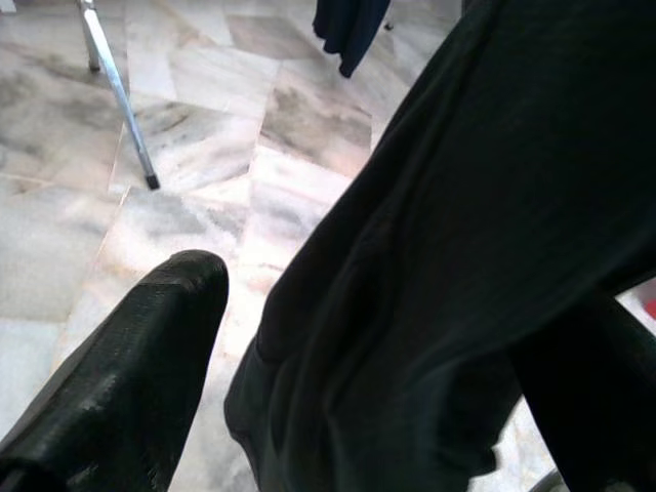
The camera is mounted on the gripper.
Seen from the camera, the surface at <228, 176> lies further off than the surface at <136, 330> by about 91.3 centimeters.
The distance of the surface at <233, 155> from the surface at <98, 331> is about 100.1 centimeters.
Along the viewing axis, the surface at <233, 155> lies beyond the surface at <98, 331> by 95.1 centimeters.
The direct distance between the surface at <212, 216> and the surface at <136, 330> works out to 87.5 centimeters.
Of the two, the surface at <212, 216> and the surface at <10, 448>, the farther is the surface at <212, 216>.
